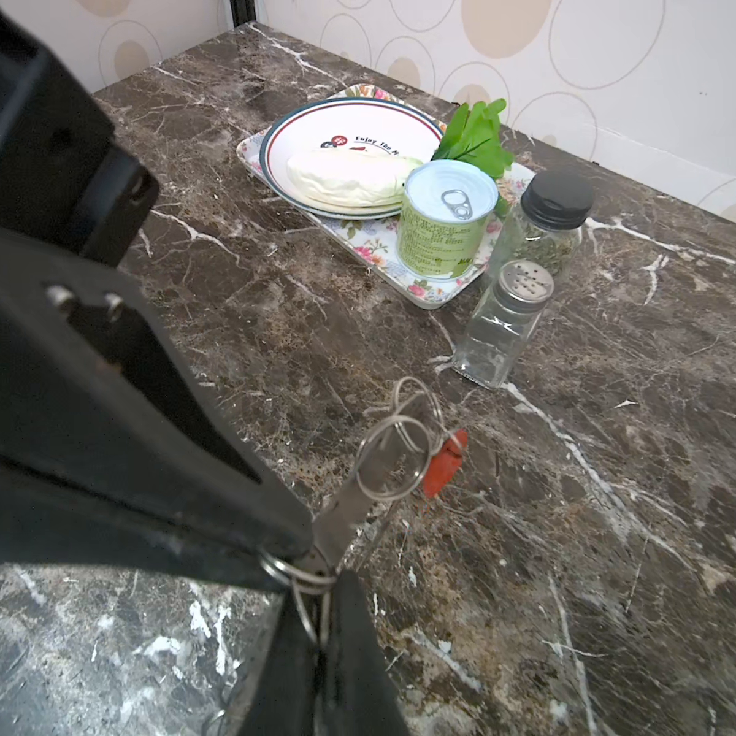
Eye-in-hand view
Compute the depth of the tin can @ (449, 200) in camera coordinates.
Roughly 13.1 in from the viewpoint.
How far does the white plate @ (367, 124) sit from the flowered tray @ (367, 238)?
They're about 6.7 in apart.
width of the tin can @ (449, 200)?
Probably around 2.7 in.
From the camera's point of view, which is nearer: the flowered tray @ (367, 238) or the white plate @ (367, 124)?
The flowered tray is closer.
